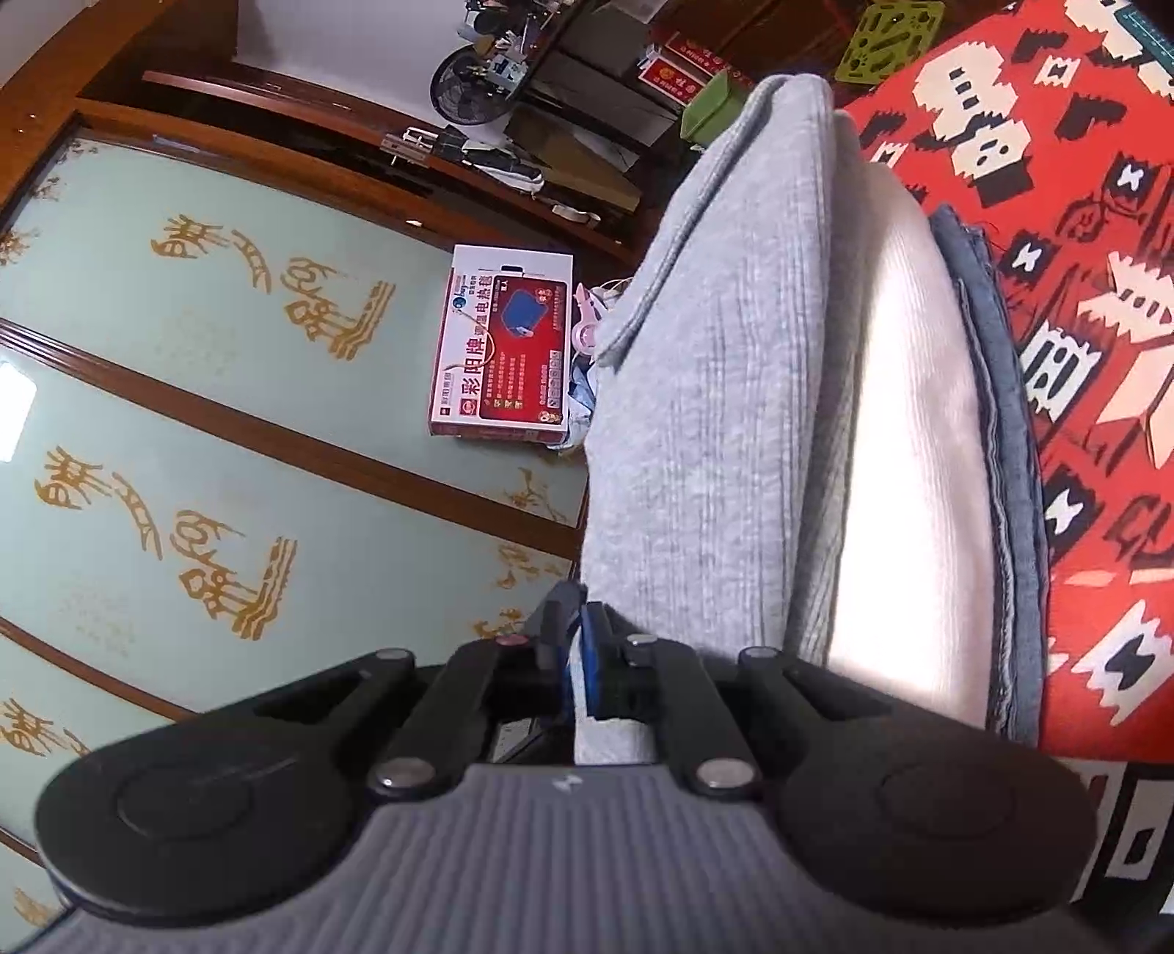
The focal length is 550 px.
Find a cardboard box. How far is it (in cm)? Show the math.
Position in the image: (503, 352)
Edge pixels: (439, 338), (571, 349)
Span in the image = sqrt((571 - 439)^2 + (349 - 338)^2) = 132 px
Physical span ≈ 33.0 cm
Distance from the camera = focal length * physical span / span in the image = 550 * 33.0 / 132 = 137.5 cm
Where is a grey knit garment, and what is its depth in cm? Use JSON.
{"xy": [719, 439], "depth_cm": 12.5}
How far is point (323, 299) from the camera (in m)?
1.297
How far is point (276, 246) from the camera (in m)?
1.252
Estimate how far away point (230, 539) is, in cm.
112.6
